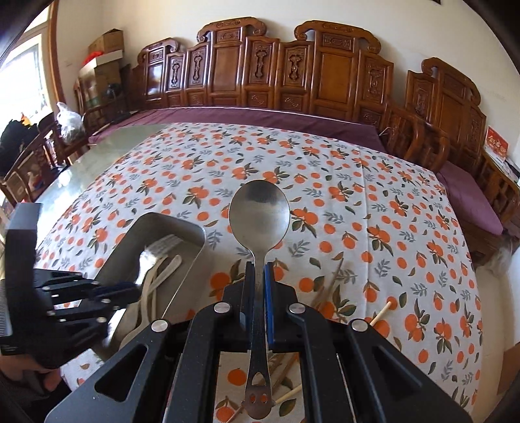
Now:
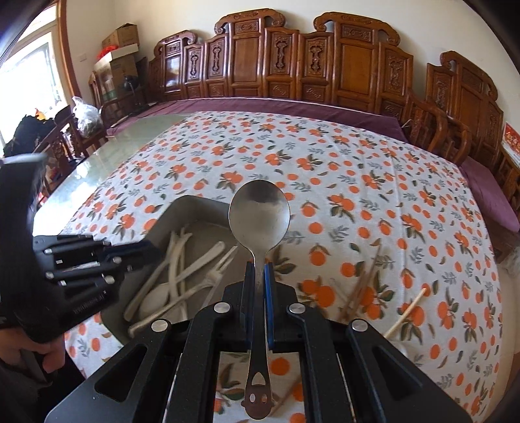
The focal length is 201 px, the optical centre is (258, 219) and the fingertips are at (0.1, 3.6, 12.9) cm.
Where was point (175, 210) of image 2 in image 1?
[141, 226]
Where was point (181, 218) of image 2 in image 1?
[147, 234]
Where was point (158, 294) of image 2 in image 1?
[130, 314]
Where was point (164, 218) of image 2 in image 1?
[131, 234]
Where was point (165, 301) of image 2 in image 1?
[136, 320]
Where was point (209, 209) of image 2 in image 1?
[172, 226]
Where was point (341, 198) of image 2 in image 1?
[304, 212]
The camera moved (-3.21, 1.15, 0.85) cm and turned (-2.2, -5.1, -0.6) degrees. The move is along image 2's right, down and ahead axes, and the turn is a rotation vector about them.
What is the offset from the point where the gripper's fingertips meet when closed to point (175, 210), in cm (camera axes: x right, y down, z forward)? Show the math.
Match in image 1: (141, 226)
Lens distortion: too large to triangulate
Estimated depth ≈ 26.6 cm
Right of the camera ≈ -11.8 cm
Down from the camera ≈ -1.3 cm
From the fingertips = (right, down, depth) - fingertips = (-11.8, -1.3, 26.6) - (0.1, 3.6, 12.9) = (-11.9, -4.9, 13.7) cm
Between the fingers? no
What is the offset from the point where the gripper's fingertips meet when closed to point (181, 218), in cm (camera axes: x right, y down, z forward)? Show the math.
Match in image 1: (147, 234)
Lens distortion: too large to triangulate
Estimated depth ≈ 28.0 cm
Right of the camera ≈ -11.3 cm
Down from the camera ≈ -0.1 cm
From the fingertips = (right, down, depth) - fingertips = (-11.3, -0.1, 28.0) - (0.1, 3.6, 12.9) = (-11.4, -3.7, 15.1) cm
Between the fingers? no
